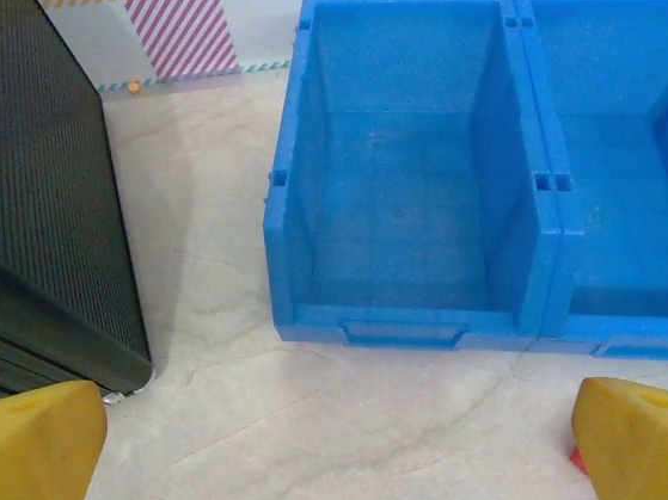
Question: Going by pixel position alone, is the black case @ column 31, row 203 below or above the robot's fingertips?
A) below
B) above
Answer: B)

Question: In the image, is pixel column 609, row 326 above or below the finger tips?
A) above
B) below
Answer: A)

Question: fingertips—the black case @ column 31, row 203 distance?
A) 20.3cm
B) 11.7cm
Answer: A)

